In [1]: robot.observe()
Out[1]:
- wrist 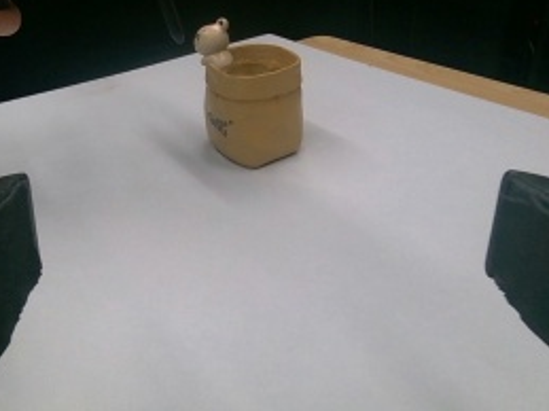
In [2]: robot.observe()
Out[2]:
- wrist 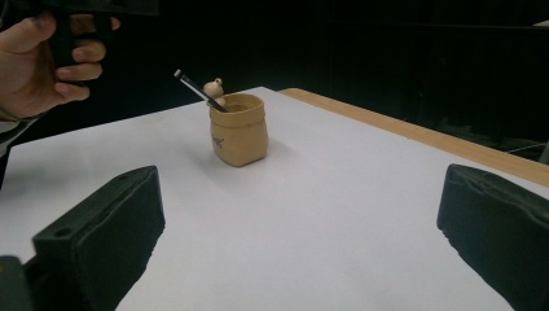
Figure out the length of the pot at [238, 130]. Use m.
0.104

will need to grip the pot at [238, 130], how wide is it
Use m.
0.073

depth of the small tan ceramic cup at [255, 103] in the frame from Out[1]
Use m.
0.334

